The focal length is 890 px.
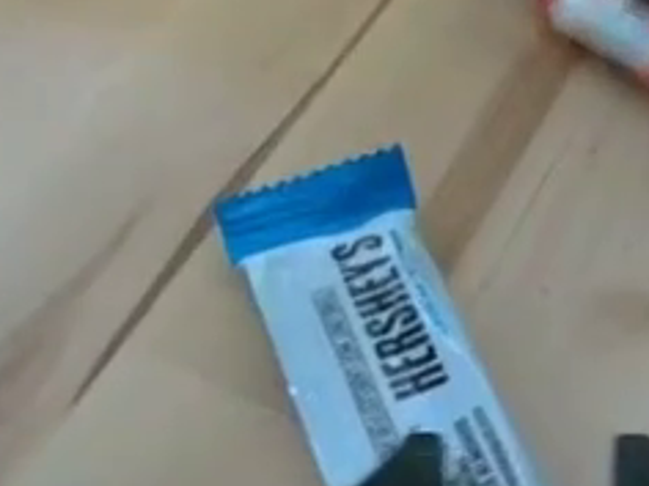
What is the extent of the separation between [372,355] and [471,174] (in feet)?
0.15

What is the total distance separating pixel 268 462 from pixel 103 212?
6.1 cm

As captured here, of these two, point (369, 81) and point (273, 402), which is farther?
point (369, 81)

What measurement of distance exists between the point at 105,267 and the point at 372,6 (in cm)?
8.0

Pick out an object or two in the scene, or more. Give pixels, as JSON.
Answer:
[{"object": "blue-and-white bar", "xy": [413, 418]}]

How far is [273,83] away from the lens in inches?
7.32

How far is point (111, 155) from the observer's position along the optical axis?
0.593 ft

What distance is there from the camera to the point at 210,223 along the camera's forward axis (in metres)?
0.17

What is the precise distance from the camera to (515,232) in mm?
156

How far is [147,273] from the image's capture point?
16.3 centimetres

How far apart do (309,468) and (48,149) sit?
8.7 cm

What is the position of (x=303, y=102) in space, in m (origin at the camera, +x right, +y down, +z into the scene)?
(-0.003, -0.027, 0.182)

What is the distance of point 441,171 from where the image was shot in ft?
0.55

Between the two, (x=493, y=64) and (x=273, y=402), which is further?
(x=493, y=64)

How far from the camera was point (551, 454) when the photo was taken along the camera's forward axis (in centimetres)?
13.1

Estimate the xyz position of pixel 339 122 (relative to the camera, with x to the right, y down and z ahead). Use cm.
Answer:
(0.4, -2.3, 17.7)

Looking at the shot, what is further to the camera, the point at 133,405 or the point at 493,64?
the point at 493,64

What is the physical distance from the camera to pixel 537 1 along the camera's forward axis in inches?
7.39
